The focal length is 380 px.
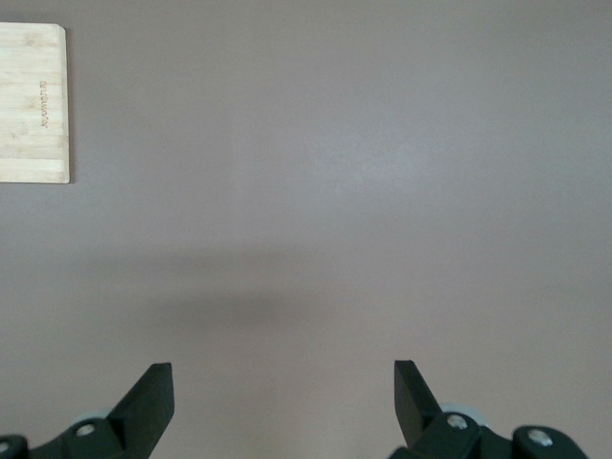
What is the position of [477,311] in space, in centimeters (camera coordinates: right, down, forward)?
(27.8, 13.2, 60.3)

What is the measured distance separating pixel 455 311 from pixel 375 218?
19.9 centimetres

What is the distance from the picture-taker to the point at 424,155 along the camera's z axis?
58.6 cm

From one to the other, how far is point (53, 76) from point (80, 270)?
1.000 ft

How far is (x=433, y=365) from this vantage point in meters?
0.612

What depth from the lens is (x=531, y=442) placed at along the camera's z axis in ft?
0.305

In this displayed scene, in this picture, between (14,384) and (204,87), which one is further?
(14,384)

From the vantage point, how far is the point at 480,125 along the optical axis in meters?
0.580

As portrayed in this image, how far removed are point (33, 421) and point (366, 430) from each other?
561 millimetres

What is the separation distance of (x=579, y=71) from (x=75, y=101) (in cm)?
78.6

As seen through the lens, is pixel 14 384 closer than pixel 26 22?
No

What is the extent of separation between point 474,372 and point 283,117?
515 mm

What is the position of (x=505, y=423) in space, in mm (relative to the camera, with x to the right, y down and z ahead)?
(333, 324, 616)

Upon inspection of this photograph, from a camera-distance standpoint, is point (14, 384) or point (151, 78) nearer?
point (151, 78)

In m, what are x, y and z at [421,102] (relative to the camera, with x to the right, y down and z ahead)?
(0.179, -0.197, 0.579)

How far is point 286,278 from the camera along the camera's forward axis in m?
0.605

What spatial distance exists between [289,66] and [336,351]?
459mm

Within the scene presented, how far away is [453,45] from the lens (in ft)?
1.875

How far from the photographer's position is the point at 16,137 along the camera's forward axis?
1.905ft

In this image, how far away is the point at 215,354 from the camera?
61.7cm

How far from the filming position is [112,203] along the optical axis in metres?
0.600
